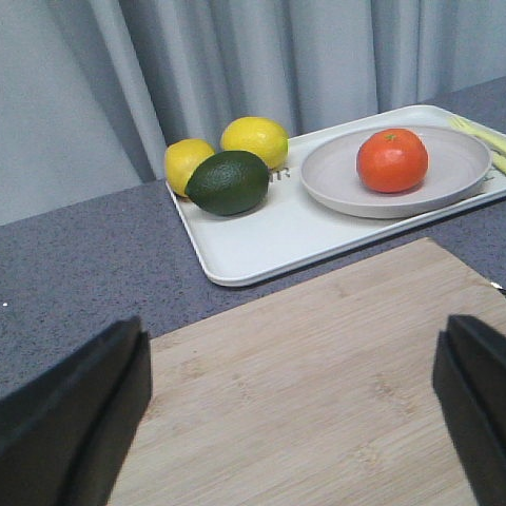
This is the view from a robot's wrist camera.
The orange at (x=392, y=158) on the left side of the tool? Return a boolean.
False
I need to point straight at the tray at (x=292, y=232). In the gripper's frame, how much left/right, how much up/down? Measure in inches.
0.3 right / 4.0 down
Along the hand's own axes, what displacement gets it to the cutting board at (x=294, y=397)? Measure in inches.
0.2 right / 5.2 down / 6.3 forward
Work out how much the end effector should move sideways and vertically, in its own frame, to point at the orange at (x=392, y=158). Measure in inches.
4.0 right / 1.5 down
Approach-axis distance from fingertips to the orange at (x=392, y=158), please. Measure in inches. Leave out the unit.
15.5
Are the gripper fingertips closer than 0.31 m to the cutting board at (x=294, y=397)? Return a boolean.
True
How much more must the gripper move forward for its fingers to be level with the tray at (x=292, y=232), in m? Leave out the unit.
0.368
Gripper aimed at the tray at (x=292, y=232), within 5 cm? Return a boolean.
False
